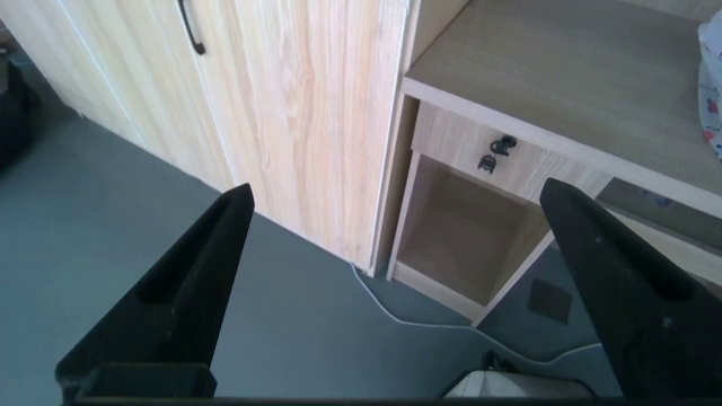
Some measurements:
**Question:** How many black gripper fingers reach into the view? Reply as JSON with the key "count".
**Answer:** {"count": 2}

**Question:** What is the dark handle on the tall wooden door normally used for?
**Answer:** Pulling the door open

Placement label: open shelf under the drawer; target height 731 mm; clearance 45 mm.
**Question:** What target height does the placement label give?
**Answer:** The label gives a target height of 731 mm.

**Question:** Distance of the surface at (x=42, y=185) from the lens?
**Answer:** 118.0 cm.

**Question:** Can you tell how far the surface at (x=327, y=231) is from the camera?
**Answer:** 91.5 cm.

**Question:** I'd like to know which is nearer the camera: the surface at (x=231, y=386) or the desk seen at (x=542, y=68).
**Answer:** The desk seen at (x=542, y=68).

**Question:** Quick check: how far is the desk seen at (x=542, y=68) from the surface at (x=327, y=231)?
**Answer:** 56.8 cm.

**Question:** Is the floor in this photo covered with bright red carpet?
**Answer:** No, the floor is a plain grey-blue colour.

